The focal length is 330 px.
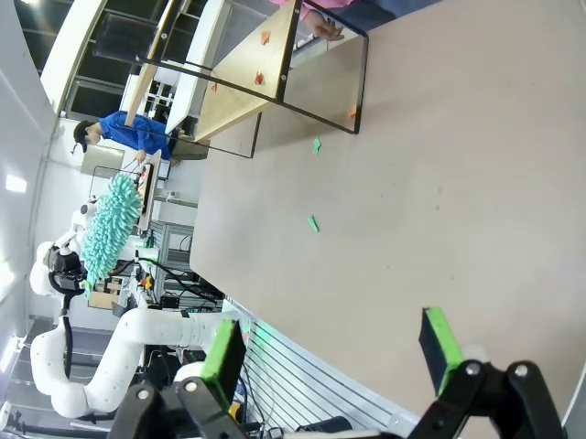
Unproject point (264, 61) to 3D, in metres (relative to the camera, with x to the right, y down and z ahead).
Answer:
(-0.037, -0.264, 0.480)

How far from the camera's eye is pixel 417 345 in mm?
378

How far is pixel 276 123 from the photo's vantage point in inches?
29.71

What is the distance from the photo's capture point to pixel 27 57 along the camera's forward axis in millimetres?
2268

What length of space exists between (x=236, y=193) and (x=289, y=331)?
1.406ft

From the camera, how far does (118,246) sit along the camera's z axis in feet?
2.080

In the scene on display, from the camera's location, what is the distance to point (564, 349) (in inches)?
8.82

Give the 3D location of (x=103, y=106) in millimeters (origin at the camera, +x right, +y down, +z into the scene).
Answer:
(-2743, -1828, 4210)

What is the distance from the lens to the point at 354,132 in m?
0.523

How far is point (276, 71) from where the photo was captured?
43.7cm

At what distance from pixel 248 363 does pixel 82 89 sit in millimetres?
4846

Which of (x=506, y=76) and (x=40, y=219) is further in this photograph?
(x=40, y=219)

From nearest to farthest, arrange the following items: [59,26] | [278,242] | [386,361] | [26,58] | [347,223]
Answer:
[386,361]
[347,223]
[278,242]
[26,58]
[59,26]

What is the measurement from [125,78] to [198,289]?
3.586 metres

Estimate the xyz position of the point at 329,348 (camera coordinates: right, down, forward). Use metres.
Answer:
(0.067, 0.193, 0.514)

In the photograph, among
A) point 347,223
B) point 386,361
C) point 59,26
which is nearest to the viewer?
point 386,361

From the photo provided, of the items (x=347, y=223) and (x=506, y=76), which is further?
(x=347, y=223)

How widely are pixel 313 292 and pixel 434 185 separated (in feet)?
0.917

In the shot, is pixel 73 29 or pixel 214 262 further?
pixel 73 29

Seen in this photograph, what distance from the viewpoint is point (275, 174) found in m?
0.729

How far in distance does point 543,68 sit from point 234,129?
84.2 cm

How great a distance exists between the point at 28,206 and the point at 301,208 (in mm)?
4732

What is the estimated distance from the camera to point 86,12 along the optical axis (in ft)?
11.634
